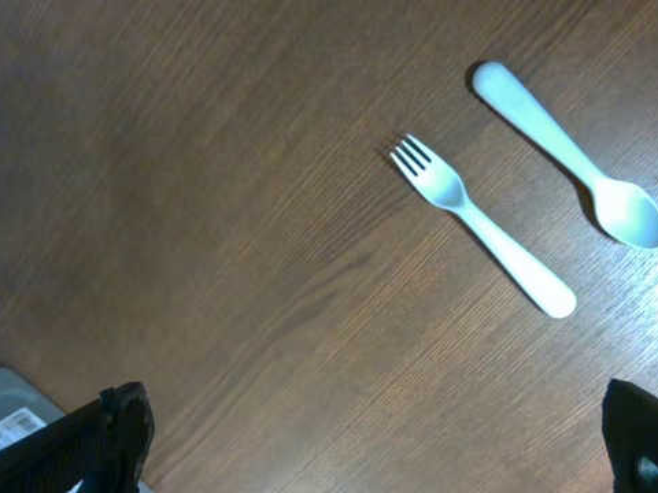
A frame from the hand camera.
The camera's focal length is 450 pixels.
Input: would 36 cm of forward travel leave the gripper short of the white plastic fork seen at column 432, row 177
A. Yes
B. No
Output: B
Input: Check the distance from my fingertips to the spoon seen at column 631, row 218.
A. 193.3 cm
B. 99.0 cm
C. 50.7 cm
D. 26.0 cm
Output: D
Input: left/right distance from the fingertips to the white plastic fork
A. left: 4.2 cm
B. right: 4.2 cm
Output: B
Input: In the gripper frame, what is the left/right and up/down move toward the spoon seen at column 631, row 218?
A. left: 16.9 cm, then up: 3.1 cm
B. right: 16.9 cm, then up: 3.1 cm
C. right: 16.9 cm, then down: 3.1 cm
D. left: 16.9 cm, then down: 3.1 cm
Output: C
